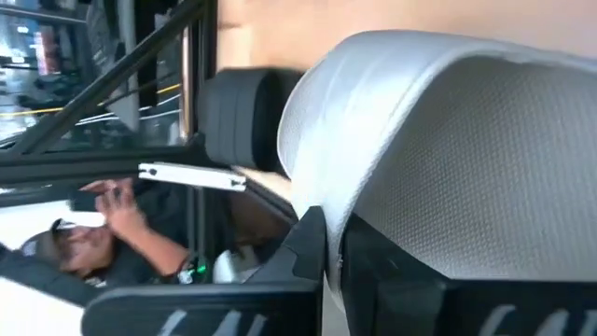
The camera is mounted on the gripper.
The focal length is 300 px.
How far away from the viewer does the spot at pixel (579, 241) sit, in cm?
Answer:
The z-distance from the camera to the spot at pixel (579, 241) is 12.8 cm.
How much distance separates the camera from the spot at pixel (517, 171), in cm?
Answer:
In camera coordinates, the spot at pixel (517, 171) has a depth of 13.1 cm.
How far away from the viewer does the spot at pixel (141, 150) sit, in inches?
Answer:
From the lens, the spot at pixel (141, 150) is about 16.6 in away.
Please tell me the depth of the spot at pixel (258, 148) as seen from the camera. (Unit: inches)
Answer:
Measured from the camera, the spot at pixel (258, 148) is 10.9 in away.
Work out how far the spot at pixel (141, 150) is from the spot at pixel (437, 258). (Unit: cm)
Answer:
The actual distance between the spot at pixel (141, 150) and the spot at pixel (437, 258) is close to 40.7 cm.
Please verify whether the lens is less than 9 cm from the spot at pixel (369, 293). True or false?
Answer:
True.
